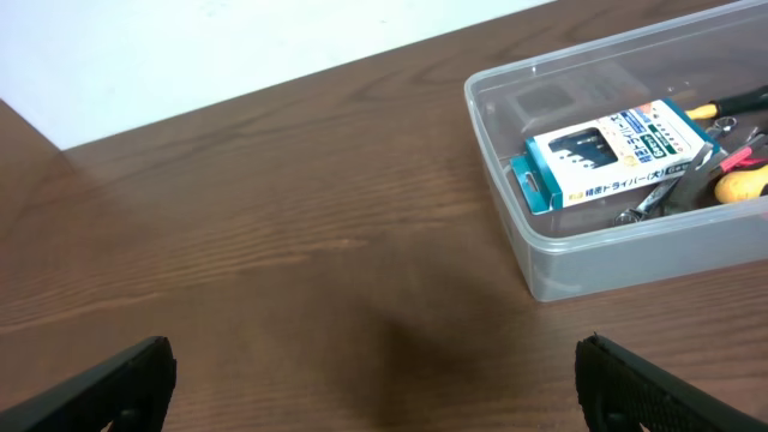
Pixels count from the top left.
Lining my fingers up with the container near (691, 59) takes a sideways move of 0.27 metres right.
The up/down offset of the container from the tool axis, in the tool frame, is 0.05 metres up.
Depth-wise, along the approach, the container lies in front of the fingers by 0.30 metres.
